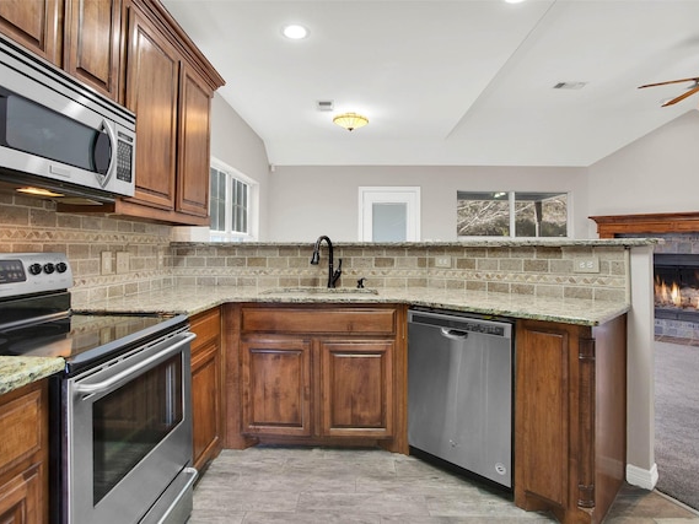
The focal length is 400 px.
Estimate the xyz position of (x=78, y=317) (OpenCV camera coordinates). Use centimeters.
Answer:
(-108, 22, 157)

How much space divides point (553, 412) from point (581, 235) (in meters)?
5.36

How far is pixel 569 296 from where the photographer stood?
7.01ft

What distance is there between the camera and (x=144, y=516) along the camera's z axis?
1.28m

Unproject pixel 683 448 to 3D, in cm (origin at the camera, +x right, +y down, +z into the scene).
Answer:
(189, 106, 231)

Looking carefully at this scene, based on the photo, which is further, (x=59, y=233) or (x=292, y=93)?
(x=292, y=93)

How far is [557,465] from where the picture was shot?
1.62 meters

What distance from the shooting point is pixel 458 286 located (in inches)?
101

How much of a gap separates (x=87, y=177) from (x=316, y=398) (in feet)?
4.88

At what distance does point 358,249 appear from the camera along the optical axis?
2.68 meters

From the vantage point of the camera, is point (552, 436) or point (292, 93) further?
point (292, 93)

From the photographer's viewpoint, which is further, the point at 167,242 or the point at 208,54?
the point at 208,54

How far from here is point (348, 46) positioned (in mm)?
2983

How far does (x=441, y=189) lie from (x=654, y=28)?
10.0 ft

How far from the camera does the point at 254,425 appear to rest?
217cm

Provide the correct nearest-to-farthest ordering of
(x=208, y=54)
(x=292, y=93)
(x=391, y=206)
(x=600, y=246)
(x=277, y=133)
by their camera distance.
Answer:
(x=600, y=246)
(x=208, y=54)
(x=292, y=93)
(x=277, y=133)
(x=391, y=206)

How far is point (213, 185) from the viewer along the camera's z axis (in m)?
3.82

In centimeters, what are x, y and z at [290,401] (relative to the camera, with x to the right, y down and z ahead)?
(-32, 76, 216)

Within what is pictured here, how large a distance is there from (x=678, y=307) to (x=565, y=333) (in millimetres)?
5216

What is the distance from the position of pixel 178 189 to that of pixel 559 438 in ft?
6.84

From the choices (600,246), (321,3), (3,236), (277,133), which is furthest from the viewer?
(277,133)

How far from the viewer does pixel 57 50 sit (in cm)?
123

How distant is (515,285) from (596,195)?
4.72 metres
